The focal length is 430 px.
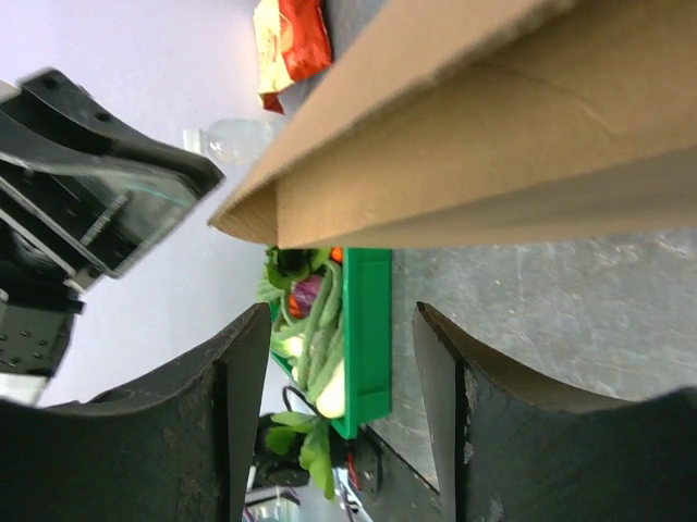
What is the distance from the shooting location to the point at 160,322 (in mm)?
778

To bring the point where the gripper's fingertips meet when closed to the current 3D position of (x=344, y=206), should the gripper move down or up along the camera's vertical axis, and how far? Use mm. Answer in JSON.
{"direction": "up", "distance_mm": 39}

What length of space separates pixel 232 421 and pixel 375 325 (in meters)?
0.381

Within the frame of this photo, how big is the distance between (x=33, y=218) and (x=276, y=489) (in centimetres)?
44.9

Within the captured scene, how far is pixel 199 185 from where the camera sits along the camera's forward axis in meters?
0.189

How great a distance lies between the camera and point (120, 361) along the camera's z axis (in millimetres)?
752

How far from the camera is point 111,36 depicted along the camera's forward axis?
2.358 ft

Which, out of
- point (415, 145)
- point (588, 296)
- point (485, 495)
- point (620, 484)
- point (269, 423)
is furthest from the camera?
point (269, 423)

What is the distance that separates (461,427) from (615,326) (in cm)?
20.5

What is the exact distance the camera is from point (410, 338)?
1.495 feet

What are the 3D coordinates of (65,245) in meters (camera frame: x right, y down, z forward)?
(-0.146, -0.009, 0.219)

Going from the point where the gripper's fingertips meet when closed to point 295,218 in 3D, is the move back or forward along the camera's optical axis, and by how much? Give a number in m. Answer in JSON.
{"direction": "forward", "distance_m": 0.060}

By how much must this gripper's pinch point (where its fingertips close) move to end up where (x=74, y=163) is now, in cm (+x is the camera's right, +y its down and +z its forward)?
(-11.9, -6.2, 3.9)

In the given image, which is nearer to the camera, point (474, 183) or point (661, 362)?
point (474, 183)

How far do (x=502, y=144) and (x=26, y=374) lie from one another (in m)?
0.369

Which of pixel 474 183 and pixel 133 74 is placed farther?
pixel 133 74

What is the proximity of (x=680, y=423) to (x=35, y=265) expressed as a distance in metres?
0.343

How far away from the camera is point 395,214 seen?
0.128m

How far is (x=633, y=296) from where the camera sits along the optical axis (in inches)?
9.36

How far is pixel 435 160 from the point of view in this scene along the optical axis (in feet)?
0.356

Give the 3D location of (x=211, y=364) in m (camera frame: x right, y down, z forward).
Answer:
(-0.029, 0.023, 0.093)

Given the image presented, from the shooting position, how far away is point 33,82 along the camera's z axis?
21.3cm

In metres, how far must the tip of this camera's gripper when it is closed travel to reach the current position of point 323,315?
0.338

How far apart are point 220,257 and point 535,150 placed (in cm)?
78.6

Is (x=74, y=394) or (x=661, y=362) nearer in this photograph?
(x=661, y=362)

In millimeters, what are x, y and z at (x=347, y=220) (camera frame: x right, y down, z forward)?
(0, -15, 157)

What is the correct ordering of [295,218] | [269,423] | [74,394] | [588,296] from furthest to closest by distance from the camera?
[74,394] → [269,423] → [588,296] → [295,218]
